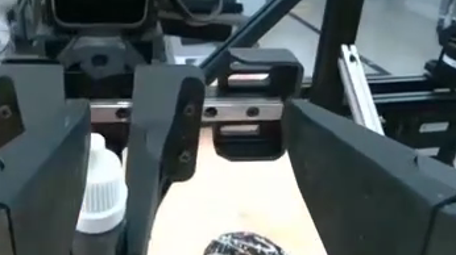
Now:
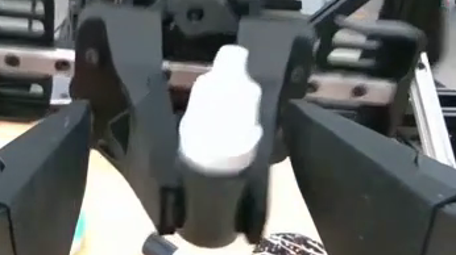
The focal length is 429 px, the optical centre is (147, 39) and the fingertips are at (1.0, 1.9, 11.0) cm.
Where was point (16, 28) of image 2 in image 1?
out of view
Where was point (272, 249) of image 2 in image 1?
[221, 249]
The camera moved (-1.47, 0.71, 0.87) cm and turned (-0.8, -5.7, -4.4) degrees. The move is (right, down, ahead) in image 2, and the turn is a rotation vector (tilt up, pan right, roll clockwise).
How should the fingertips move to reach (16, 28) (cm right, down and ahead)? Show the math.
In image 1: out of view, so can't triangulate
Depth ≈ 18.4 cm
Right of the camera = (x - centre x) × depth / focal length = (16 - 147) × 18.4 / 429 = -5.6 cm
Down from the camera = (y - centre y) × depth / focal length = (28 - 39) × 18.4 / 429 = -0.5 cm
Offset = (right, down, depth) - fingertips = (-5.6, -0.5, 18.4) - (1.0, 1.9, 11.0) = (-6.6, -2.4, 7.4) cm
Is that point where the fingertips would close? no
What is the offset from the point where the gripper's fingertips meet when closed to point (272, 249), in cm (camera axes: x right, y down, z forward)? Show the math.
In image 1: (221, 249)
Lens distortion: small
Corrected for the turn = (221, 249) rotated by (0.8, 5.7, 4.4) degrees = (249, 253)
Shift in x = 249 - 272 = -23 px
Pixels from centre = 249 - 147 = 102 px
Depth = (focal length × move right - pixels from centre × move ahead) / shift = (429 × (-1.47) - 102 × 0.87) / (-23) = (-630.63 - 88.74) / (-23) = -719.37 / (-23) = 31.3 cm
Right of the camera ≈ 9.2 cm
Down from the camera ≈ 15.5 cm
Offset = (right, down, depth) - fingertips = (9.2, 15.5, 31.3) - (1.0, 1.9, 11.0) = (8.2, 13.6, 20.3) cm
Is that point where the fingertips would close? no
